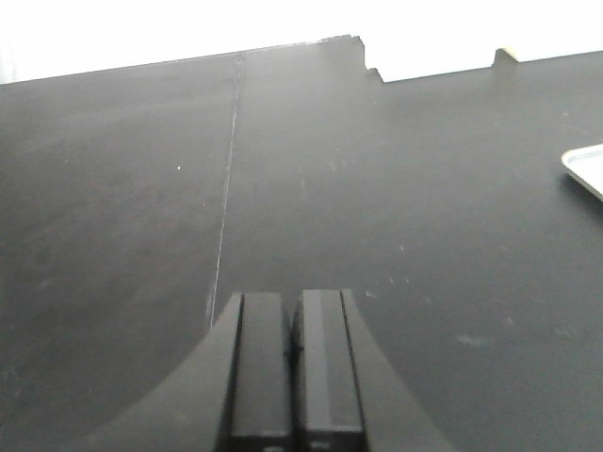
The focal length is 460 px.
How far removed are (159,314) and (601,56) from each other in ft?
1.813

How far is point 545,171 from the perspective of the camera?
1.224 ft

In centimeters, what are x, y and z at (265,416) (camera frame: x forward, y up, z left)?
(7.7, -3.5, 0.4)

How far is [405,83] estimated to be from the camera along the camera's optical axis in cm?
54.9

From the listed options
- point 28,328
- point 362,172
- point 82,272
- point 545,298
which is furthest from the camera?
point 362,172

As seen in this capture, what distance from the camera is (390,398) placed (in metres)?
0.076

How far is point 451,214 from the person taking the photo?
0.348 metres

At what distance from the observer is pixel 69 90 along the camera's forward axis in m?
0.678

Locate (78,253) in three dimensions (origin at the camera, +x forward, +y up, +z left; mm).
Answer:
(366, -38, 167)

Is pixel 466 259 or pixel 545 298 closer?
pixel 545 298

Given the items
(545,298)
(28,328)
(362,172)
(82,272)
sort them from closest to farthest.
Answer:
1. (545,298)
2. (28,328)
3. (82,272)
4. (362,172)

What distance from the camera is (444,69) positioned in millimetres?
550

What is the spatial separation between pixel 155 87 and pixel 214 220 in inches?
13.76

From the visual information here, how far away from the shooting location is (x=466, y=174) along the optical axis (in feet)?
1.268

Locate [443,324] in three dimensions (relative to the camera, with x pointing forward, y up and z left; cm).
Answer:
(26.9, -6.9, -8.7)

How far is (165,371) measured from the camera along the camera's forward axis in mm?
267

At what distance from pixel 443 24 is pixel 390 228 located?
283 mm

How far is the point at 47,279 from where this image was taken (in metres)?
0.346

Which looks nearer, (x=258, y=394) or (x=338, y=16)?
(x=258, y=394)

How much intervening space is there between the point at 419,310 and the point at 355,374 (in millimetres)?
211

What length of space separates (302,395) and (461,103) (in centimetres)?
46.7

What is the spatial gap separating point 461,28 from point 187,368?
516 mm

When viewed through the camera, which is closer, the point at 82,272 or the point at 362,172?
the point at 82,272
